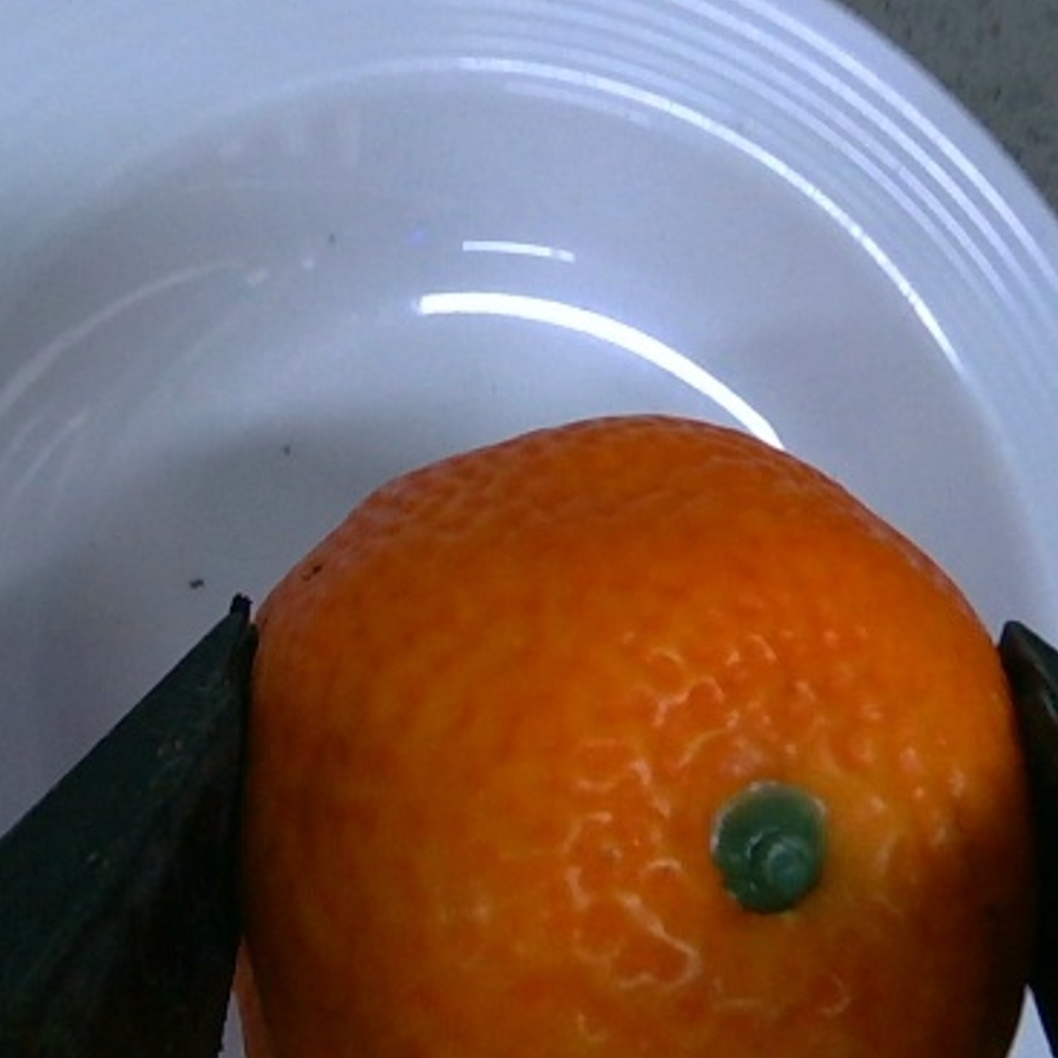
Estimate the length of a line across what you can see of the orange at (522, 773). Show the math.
Physical size ≈ 5.7 cm
Opposite edges: (248, 773), (1022, 773)
Size in pixels = 1022 − 248 = 774 px
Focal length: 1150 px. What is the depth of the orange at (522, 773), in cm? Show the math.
Depth = focal length × physical size / size in pixels = 1150 × 5.7 / 774 = 8.5 cm
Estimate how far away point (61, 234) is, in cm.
14.0
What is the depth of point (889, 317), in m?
0.178
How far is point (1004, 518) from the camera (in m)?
0.176
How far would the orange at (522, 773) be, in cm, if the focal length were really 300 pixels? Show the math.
Depth = focal length × physical size / size in pixels = 300 × 5.7 / 774 = 2.2 cm
